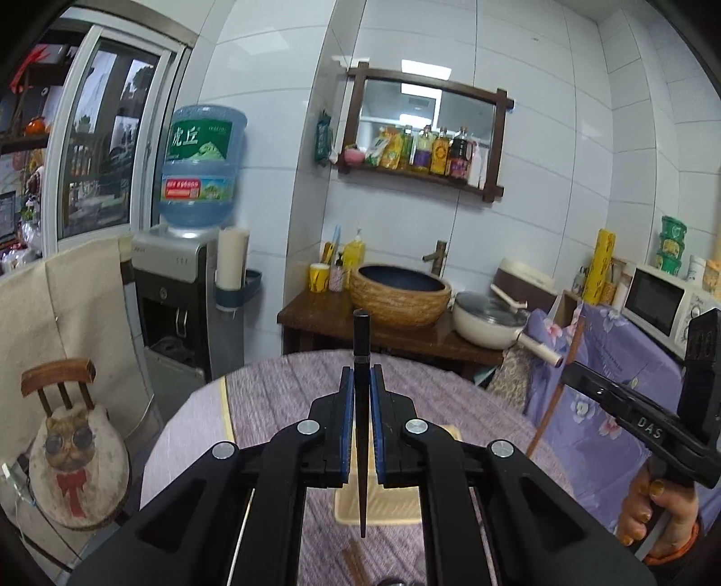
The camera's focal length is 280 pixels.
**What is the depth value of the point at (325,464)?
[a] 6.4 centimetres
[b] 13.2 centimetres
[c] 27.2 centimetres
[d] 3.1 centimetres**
a

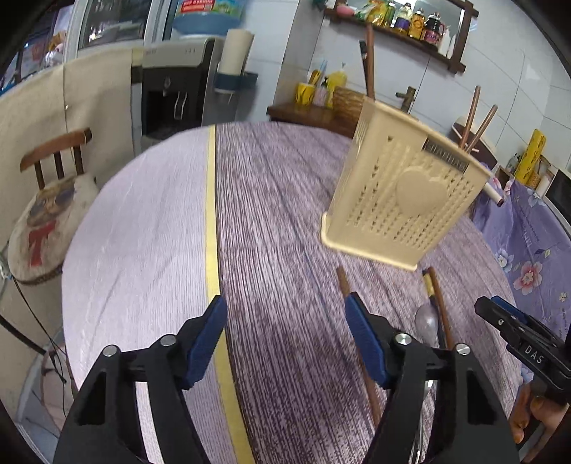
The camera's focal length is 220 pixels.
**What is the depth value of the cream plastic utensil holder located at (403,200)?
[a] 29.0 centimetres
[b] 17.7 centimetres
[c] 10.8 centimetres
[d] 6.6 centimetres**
b

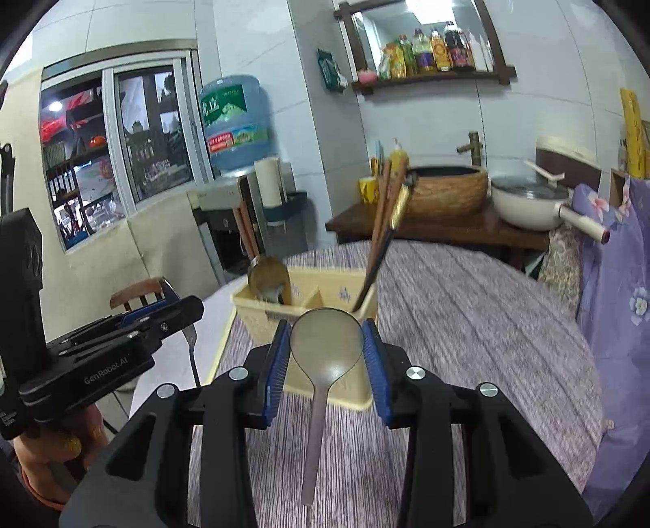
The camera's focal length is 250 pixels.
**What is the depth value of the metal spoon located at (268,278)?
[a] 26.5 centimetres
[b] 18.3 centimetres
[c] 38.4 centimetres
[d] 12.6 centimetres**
a

